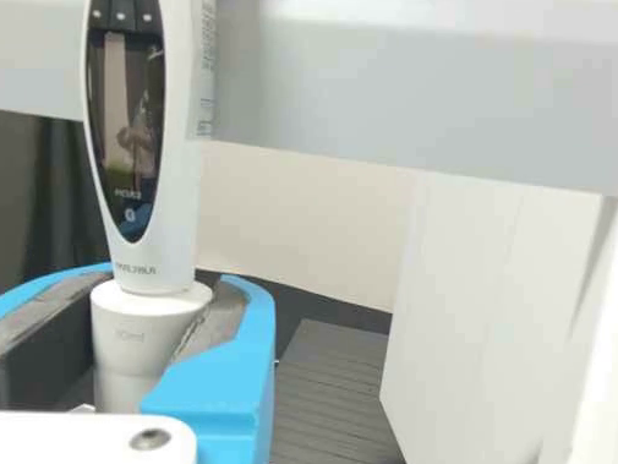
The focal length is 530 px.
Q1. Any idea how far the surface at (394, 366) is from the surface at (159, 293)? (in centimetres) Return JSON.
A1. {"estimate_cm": 37.3}

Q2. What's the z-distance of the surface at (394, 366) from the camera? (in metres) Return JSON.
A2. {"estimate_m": 0.464}

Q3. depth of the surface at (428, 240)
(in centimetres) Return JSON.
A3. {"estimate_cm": 40.3}

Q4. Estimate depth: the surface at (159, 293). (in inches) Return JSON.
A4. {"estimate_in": 4.8}

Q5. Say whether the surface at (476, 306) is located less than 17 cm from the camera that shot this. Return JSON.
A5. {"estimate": false}

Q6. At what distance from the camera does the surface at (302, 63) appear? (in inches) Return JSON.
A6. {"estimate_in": 6.3}

